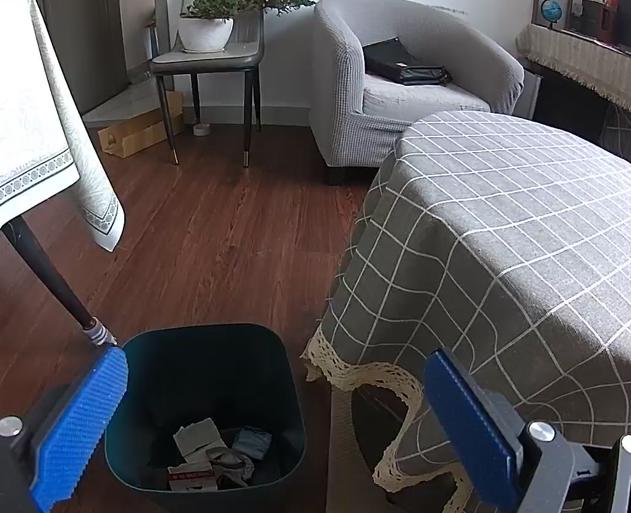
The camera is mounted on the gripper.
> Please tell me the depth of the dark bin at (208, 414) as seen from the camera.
The depth is 0.60 m.
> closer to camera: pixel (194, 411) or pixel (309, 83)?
That's pixel (194, 411).
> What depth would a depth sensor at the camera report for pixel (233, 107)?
That's 1.73 m.
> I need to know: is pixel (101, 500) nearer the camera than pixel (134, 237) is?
yes
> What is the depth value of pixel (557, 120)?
Somewhere near 1.43 m.
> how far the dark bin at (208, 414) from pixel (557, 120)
Around 1.80 m.
